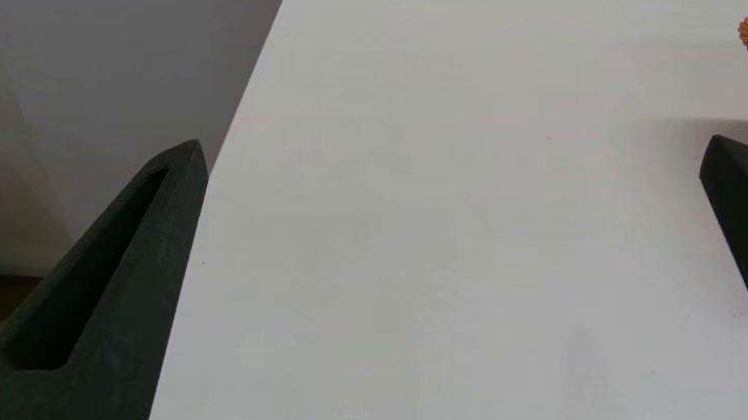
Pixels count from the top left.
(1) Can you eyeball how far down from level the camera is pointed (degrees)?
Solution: 44
